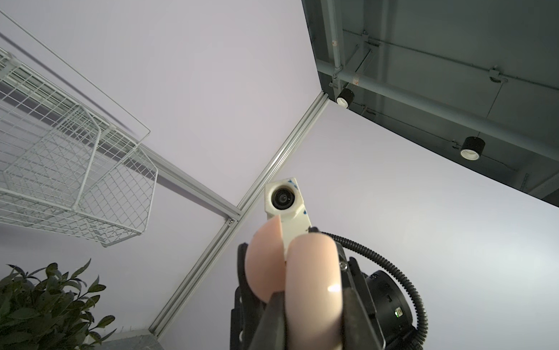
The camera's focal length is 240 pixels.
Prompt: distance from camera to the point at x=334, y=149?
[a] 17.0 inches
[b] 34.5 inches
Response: b

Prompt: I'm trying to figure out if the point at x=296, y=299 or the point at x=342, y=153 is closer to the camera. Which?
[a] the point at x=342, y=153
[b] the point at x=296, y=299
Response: b

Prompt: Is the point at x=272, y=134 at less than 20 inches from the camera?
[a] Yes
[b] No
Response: b

